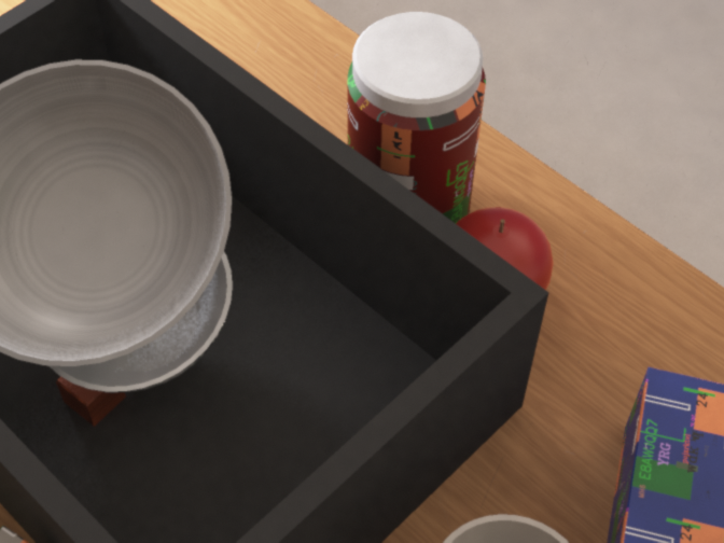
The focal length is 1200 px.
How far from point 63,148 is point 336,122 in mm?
220

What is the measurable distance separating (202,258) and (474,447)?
0.19m

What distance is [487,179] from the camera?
0.83 metres

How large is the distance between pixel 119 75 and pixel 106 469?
8.99 inches

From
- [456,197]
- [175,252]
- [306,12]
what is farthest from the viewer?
[306,12]

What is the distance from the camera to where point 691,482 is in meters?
0.62

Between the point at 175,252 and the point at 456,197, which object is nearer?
the point at 175,252

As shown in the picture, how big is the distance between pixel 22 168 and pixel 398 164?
22.4cm

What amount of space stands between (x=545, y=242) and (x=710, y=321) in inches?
4.80

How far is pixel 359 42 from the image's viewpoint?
2.296ft

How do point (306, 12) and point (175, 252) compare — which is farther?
point (306, 12)

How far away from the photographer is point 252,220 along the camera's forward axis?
2.644 feet

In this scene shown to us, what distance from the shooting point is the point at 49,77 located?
2.272ft

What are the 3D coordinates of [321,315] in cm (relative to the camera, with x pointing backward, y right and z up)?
(-76.2, -2.6, -2.8)

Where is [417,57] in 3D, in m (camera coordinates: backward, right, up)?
(-0.693, 0.032, 0.123)

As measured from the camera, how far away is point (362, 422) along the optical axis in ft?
2.35

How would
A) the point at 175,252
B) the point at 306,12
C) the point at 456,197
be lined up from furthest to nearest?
1. the point at 306,12
2. the point at 456,197
3. the point at 175,252

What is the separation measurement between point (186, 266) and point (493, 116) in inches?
43.04

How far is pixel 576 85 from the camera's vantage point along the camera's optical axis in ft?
5.77

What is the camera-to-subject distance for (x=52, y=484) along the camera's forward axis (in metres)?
0.56

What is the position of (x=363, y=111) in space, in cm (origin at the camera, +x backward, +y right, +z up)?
(-69.5, 0.1, 9.2)

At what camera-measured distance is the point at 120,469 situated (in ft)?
2.29

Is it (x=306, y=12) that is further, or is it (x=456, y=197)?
(x=306, y=12)
